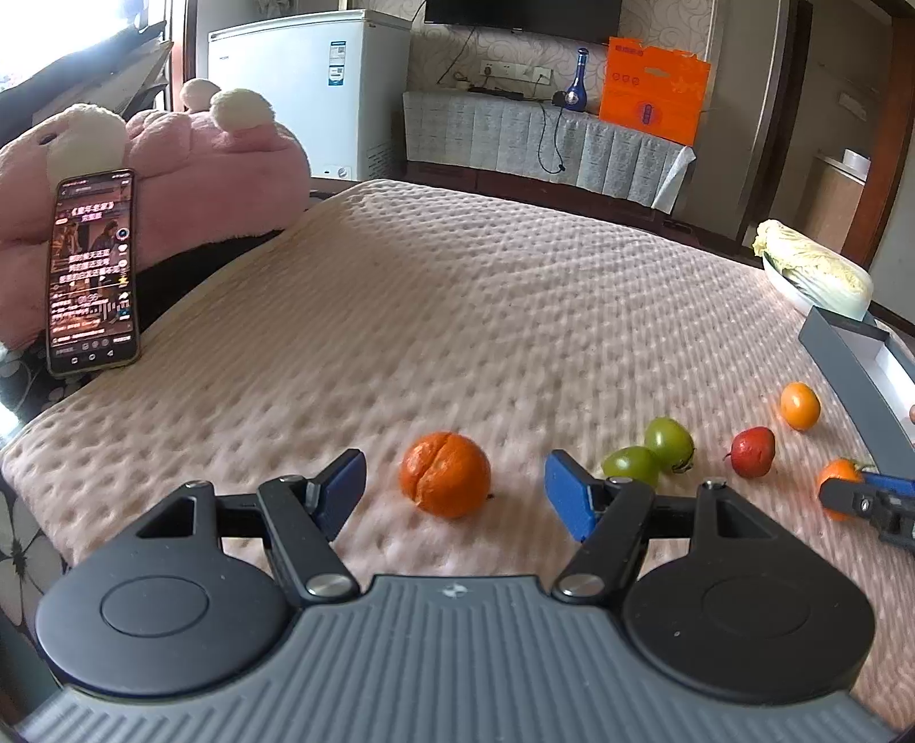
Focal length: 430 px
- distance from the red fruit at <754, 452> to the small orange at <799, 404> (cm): 9.0
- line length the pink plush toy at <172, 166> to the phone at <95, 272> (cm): 11.4
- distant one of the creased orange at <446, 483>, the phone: phone
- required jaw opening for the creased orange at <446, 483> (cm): 4.2
